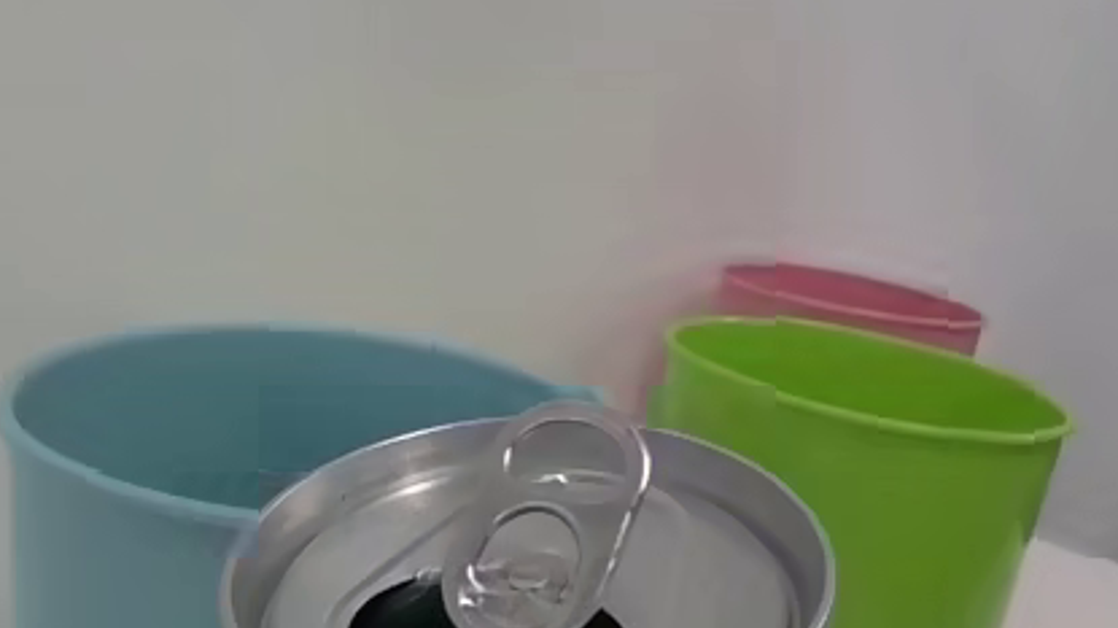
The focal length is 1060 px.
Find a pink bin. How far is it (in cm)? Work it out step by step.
Pixel: (755, 292)
Opposite edges: (723, 282), (980, 325)
Size in the image = sqrt((980 - 723)^2 + (325 - 282)^2) = 261 px
Actual size ≈ 15.0 cm
Depth = focal length * actual size / size in the image = 1060 * 15.0 / 261 = 60.9 cm
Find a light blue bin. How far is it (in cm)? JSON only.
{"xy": [127, 489], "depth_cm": 21.8}
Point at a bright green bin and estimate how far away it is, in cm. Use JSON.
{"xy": [930, 497], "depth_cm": 37.4}
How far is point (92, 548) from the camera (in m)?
0.22
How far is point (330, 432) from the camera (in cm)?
36.7
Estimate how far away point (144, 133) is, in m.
0.45
